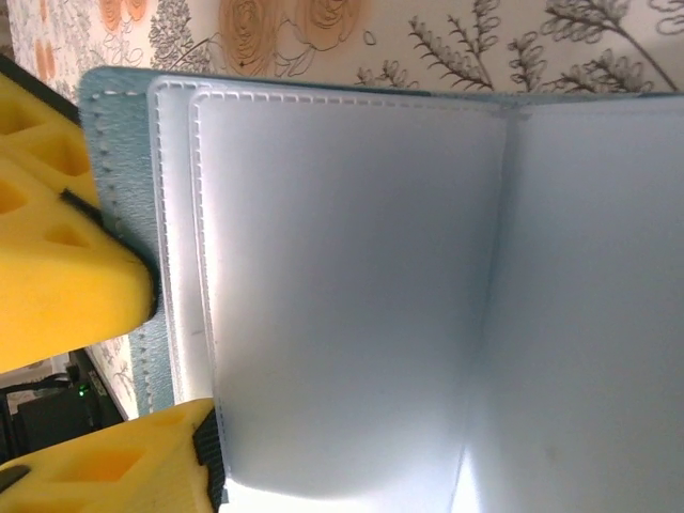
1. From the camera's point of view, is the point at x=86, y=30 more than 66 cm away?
nope
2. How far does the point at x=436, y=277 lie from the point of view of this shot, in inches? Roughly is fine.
3
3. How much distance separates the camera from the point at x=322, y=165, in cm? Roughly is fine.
7
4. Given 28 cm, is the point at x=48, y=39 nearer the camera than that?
nope
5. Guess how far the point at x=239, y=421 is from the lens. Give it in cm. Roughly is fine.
8
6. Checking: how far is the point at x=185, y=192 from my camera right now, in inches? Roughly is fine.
3
